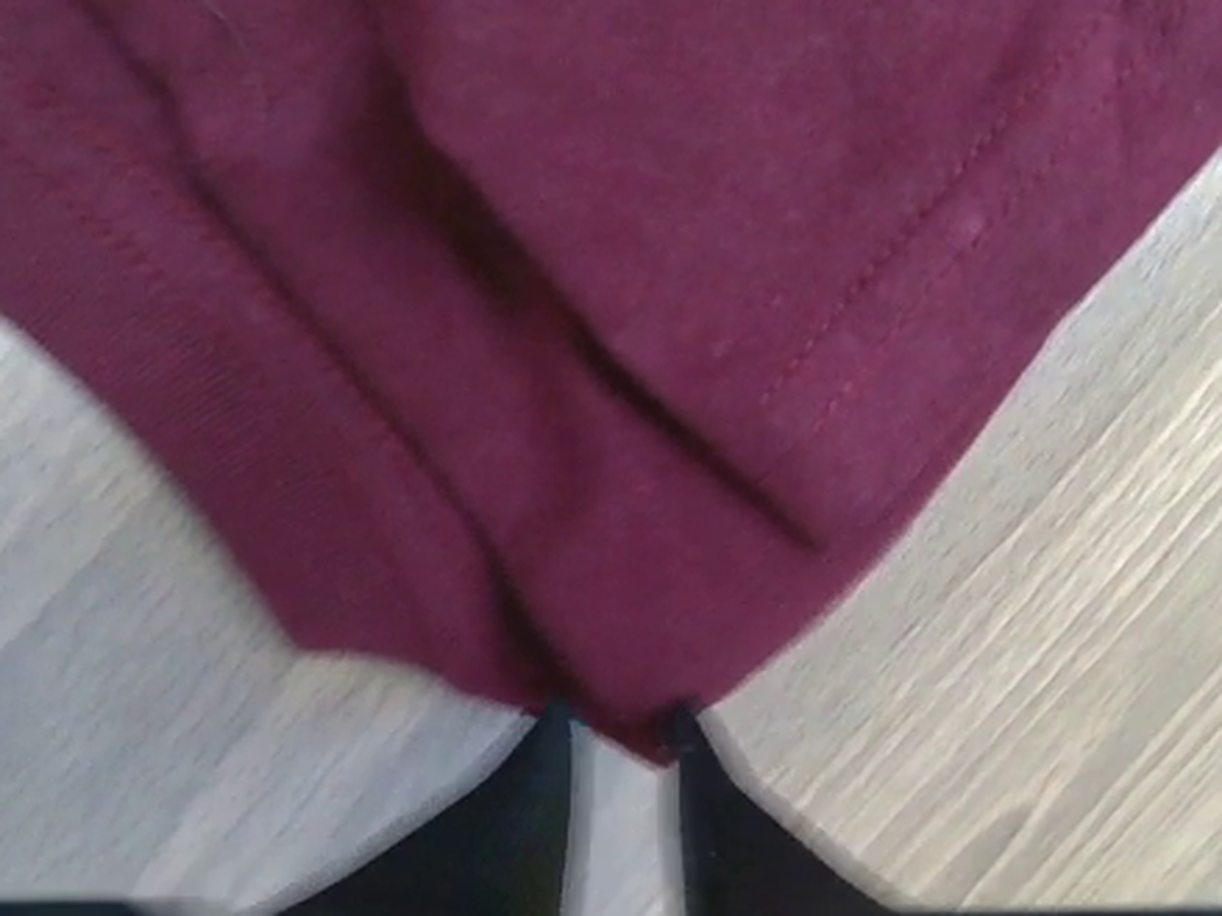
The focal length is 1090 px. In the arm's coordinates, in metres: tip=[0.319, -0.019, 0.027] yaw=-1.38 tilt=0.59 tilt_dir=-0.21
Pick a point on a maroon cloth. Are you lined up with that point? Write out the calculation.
Maroon cloth: at (560, 271)
Spot straight below the gripper: (614, 688)
Offset right in the image ≈ -0.005 m
Offset up in the image ≈ 0.057 m
Image right, in the arm's axes = (cos(yaw), sin(yaw)) = (cos(-1.38), sin(-1.38)) = (0.190, -0.982)
Image up, in the arm's axes = (-sin(yaw), cos(yaw)) = (0.982, 0.190)
Move = offset right × image right + offset up × image up = -0.005 × (0.190, -0.982) + 0.057 × (0.982, 0.190) = (0.055, 0.016) m
Goal = tip + move = (0.319, -0.019) + (0.055, 0.016) = (0.374, -0.003) m
Distance to move = √(0.055² + 0.016²) = 0.057 m
Lined up (within 0.02 m)? 0.057 ≥ 0.02, so no
